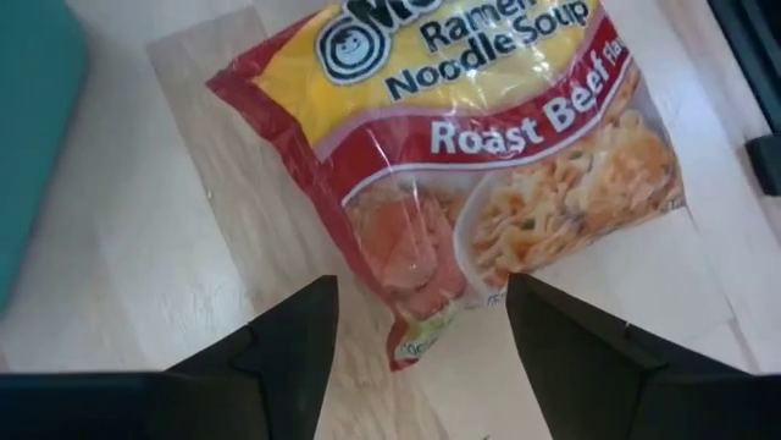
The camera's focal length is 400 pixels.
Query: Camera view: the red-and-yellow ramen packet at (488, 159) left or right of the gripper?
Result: right
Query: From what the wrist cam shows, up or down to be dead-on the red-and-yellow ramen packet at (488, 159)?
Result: up
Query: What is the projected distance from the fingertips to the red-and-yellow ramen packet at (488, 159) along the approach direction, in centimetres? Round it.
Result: about 1 cm
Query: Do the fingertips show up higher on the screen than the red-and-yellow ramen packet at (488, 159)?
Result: no
